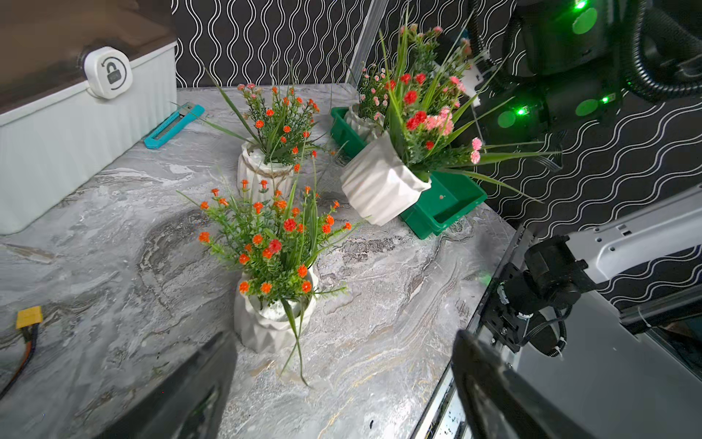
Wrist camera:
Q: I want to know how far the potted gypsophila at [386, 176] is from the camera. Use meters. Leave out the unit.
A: 0.280
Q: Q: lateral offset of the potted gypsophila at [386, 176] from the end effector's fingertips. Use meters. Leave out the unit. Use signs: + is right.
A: 0.047
